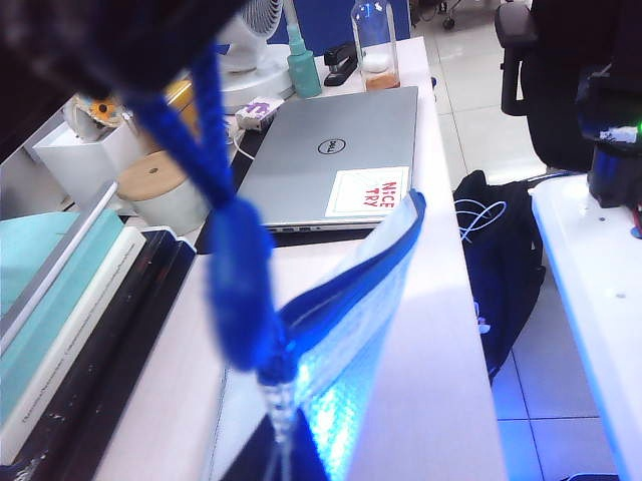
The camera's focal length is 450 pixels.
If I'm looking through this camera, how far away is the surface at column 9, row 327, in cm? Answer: Estimated at 37.6 centimeters.
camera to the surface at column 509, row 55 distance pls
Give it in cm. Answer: I'd estimate 109.9 centimeters.
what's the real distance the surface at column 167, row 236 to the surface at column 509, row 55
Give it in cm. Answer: The distance is about 95.0 centimeters.
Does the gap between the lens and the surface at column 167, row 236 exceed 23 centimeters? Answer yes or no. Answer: Yes.
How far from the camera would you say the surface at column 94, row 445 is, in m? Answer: 0.377 meters or so.
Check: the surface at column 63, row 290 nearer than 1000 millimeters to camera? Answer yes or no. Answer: Yes.
